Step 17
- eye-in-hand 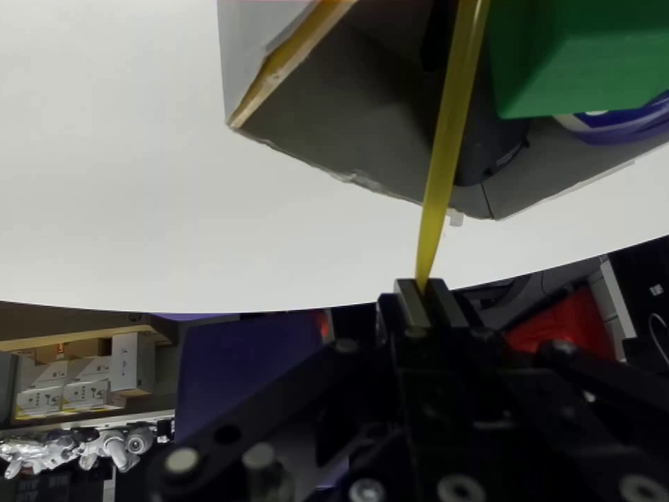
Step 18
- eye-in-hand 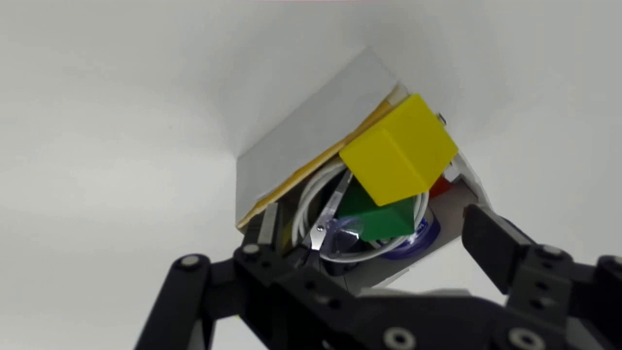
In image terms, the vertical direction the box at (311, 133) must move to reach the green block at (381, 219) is down.
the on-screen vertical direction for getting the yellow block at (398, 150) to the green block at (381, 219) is down
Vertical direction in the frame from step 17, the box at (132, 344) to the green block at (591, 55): up.
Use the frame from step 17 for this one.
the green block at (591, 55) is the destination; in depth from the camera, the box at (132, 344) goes closer
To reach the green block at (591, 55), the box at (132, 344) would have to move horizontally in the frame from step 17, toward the right.
